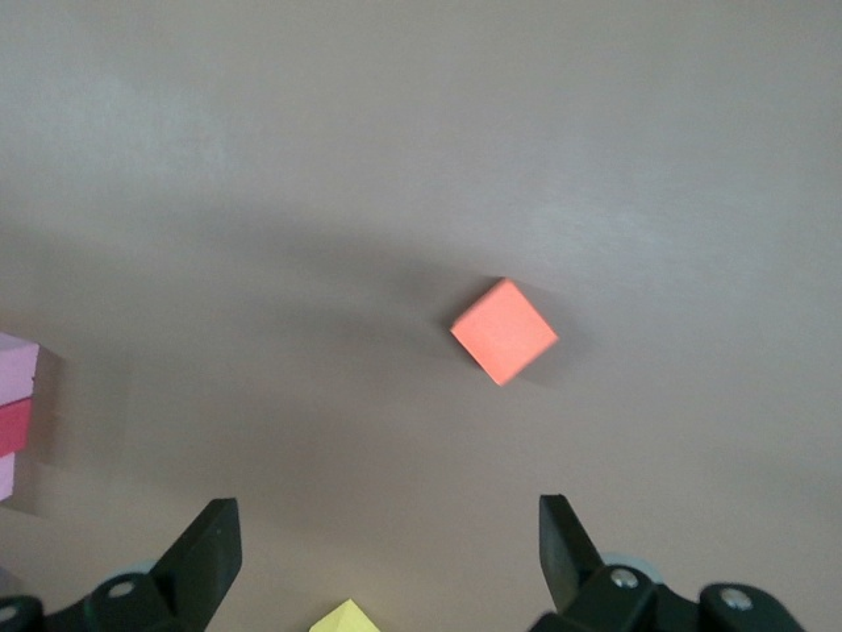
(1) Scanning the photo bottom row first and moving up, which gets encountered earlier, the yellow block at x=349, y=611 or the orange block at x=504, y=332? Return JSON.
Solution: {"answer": "the yellow block"}
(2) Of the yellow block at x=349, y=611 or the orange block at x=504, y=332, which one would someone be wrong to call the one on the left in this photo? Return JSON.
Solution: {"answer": "the orange block"}
